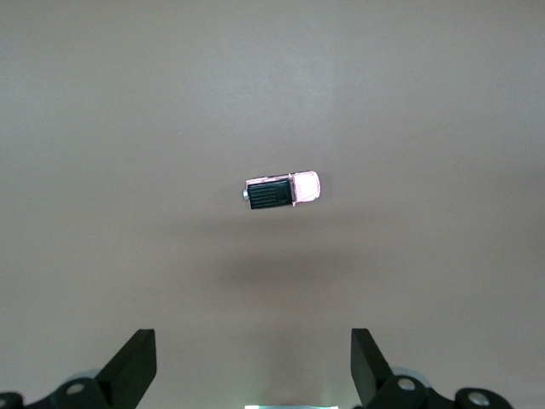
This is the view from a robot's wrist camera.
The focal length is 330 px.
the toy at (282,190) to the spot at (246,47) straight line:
245 mm
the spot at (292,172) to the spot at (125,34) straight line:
362 mm
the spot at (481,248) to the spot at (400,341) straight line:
235 mm
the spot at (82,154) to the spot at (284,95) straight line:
377 mm
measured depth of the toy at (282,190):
555 mm
